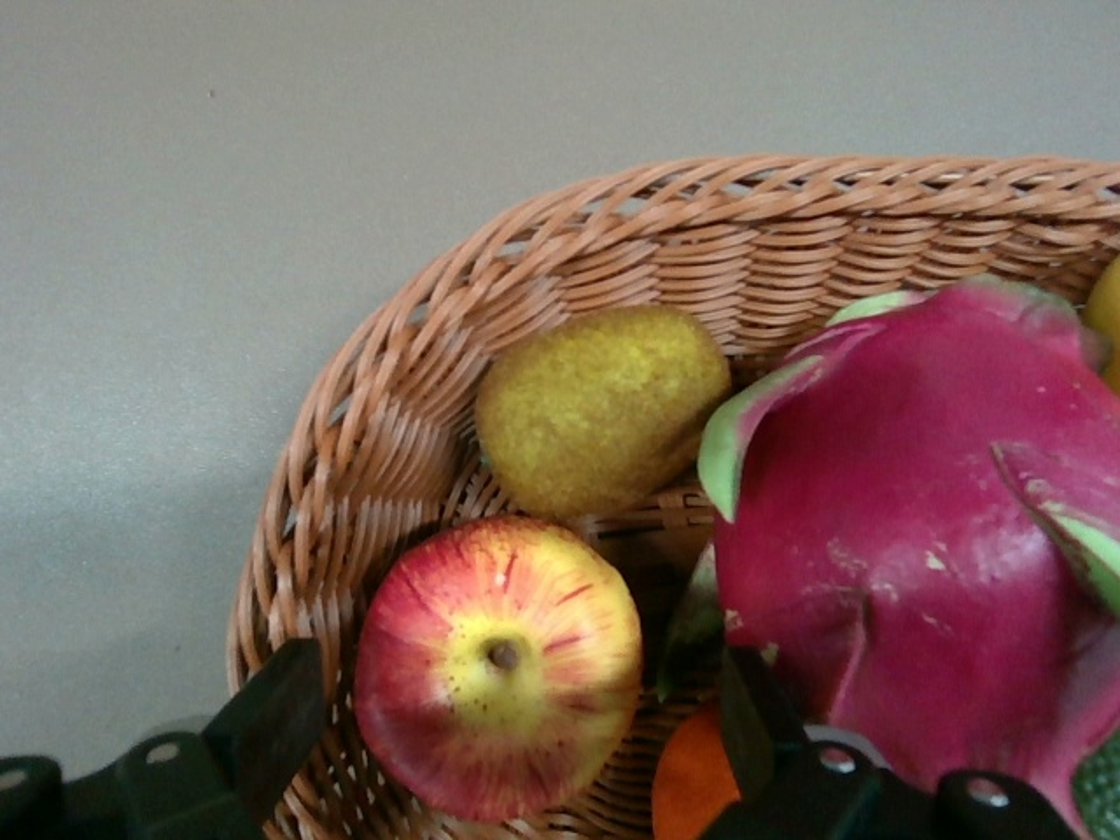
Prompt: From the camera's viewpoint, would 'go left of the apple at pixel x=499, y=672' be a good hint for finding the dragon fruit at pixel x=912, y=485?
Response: no

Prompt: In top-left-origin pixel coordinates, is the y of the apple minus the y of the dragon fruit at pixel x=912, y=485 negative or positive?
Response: positive

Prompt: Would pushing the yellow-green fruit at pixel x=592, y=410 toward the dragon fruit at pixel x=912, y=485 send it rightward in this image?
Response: yes

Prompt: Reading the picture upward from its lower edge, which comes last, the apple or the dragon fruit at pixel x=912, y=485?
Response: the dragon fruit

